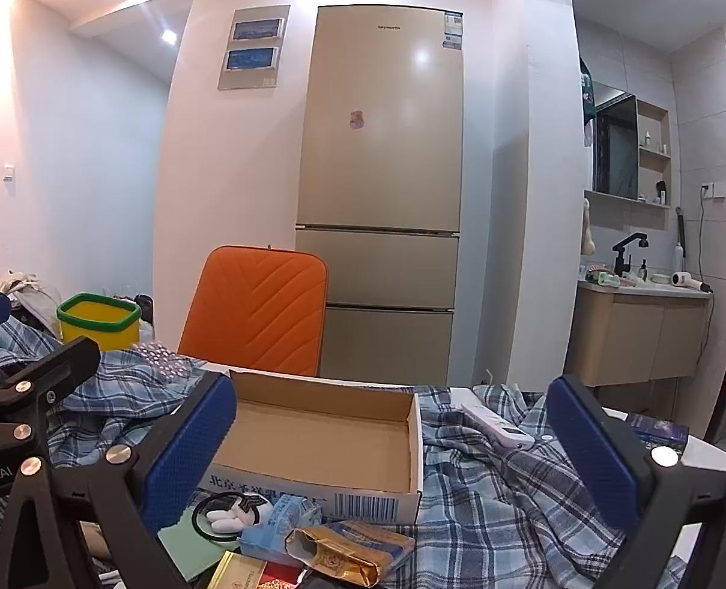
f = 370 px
camera-to-gold packet near (347, 553) distance: 17 centimetres
camera-to-white remote near (495, 426) distance: 37 centimetres
camera-to-fridge near (383, 179) distance: 112 centimetres
camera-to-spot at pixel (131, 198) distance: 289 centimetres
camera-to-spot at pixel (656, 137) distance: 143 centimetres
camera-to-spot at pixel (175, 243) distance: 173 centimetres
the spot at pixel (161, 156) z distance from camera: 166 centimetres
